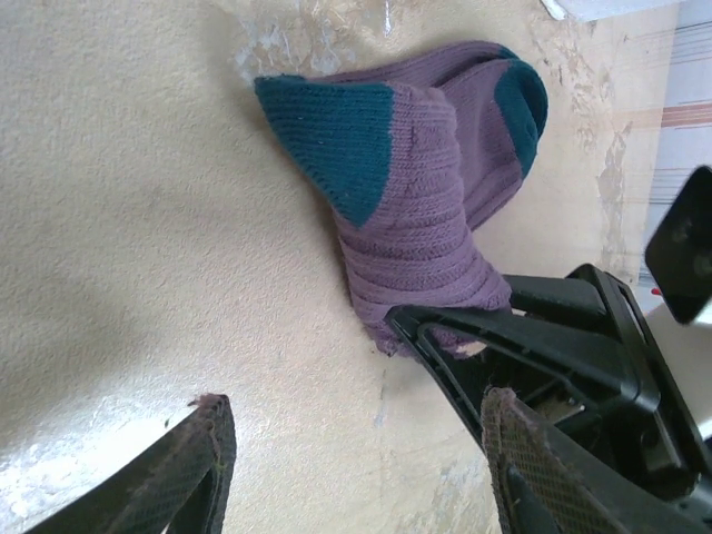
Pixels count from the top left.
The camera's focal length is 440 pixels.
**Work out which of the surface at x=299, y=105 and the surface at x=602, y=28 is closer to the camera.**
The surface at x=299, y=105.

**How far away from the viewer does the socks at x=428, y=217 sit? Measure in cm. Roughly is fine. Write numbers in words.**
Thirteen centimetres.

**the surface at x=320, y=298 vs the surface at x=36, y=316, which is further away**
The surface at x=320, y=298.

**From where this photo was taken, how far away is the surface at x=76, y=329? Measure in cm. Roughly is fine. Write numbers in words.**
Ten centimetres.

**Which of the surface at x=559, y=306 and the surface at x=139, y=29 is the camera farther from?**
The surface at x=559, y=306.

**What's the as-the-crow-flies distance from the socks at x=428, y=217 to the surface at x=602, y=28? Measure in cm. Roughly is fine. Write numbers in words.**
Thirty-two centimetres.

